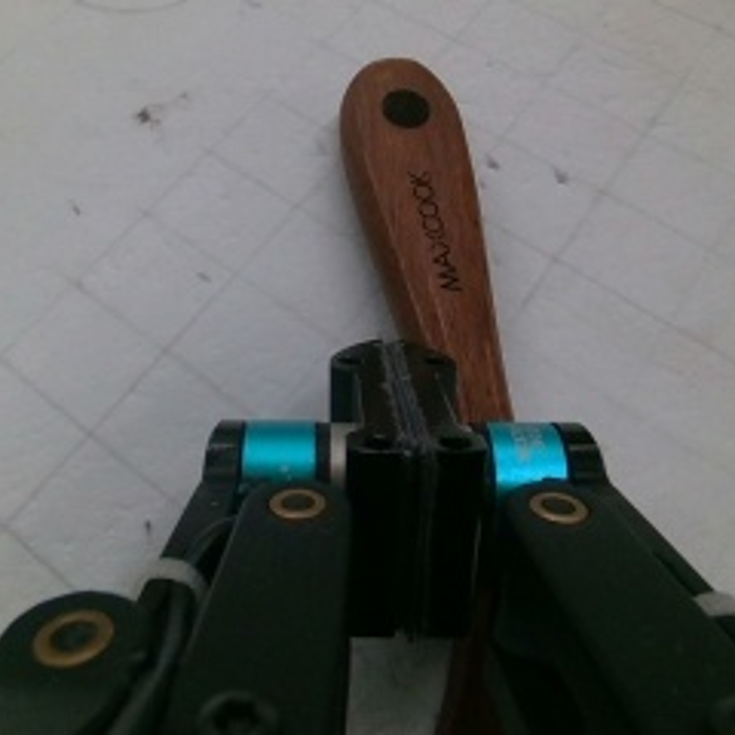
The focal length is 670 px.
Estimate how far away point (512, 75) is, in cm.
14.9
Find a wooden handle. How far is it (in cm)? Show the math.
Location: (408, 169)
Edges: (374, 255), (479, 232)
Size in the image = √((479 − 374)² + (255 − 232)²) = 107 px
True size ≈ 1.7 cm
Depth = focal length × true size ÷ size in the image = 670 × 1.7 ÷ 107 = 10.6 cm
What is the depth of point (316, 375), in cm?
12.0
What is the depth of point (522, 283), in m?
0.127
